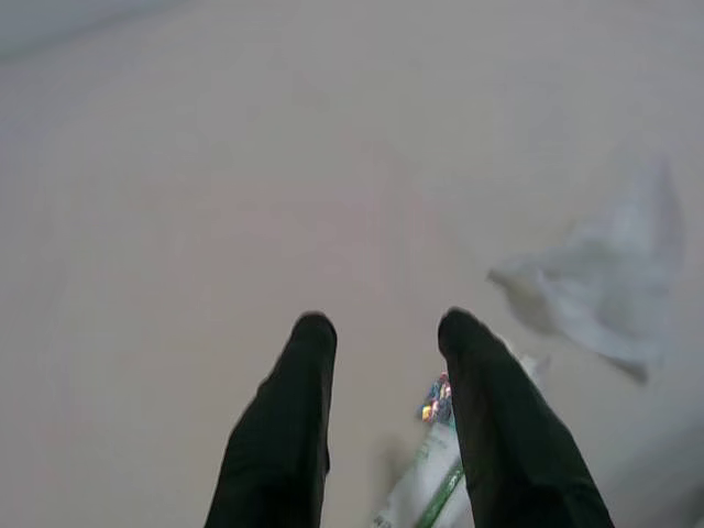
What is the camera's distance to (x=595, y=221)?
28.8 cm

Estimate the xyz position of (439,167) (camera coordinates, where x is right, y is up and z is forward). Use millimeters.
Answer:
(68, 76, 358)

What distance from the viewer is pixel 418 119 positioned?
409 mm

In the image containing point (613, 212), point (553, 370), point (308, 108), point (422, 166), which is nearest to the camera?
point (553, 370)

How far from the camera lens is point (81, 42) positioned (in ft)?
2.82

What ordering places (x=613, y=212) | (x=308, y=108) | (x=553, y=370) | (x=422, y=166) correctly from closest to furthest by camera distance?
(x=553, y=370)
(x=613, y=212)
(x=422, y=166)
(x=308, y=108)

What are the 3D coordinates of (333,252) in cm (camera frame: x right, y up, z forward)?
(-1.4, 0.8, 31.9)

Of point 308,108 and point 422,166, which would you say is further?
point 308,108

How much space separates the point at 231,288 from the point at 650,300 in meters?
0.26

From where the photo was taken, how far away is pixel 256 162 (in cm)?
41.5

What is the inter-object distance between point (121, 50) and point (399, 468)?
92.0cm

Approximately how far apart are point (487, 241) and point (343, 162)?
152mm

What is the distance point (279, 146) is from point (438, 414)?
29.4 centimetres

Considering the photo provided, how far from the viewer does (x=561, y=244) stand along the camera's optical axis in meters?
0.28

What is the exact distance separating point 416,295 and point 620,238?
0.13 m

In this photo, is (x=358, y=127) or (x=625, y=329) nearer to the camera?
(x=625, y=329)

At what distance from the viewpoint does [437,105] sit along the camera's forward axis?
0.42m

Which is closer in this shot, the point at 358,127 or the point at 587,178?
the point at 587,178

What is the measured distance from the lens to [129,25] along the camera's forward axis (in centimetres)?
86.9

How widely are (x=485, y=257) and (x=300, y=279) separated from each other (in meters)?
0.12

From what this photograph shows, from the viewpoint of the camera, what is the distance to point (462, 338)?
95 millimetres

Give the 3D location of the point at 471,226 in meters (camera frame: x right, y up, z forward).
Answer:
(0.080, 0.026, 0.309)

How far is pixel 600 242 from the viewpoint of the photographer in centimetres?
27.6
